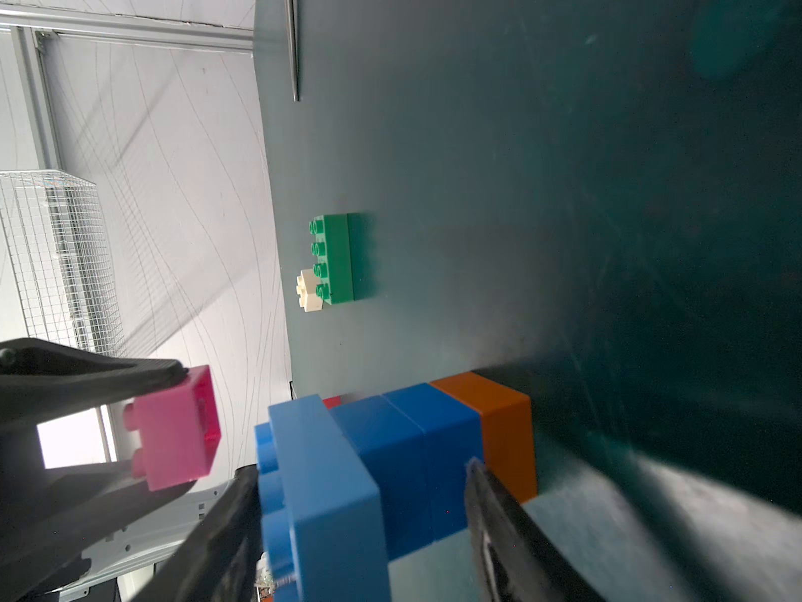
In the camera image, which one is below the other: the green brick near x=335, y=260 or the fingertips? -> The fingertips.
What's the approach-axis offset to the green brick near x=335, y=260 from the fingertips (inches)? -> 7.0
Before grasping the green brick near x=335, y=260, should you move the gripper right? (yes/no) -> No.
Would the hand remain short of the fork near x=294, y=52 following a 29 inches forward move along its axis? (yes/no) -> No.
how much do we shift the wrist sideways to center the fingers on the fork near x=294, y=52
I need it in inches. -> left: 2.7
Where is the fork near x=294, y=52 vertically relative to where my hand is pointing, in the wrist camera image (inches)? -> up: 5.6
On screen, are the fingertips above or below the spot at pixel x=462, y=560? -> Above.
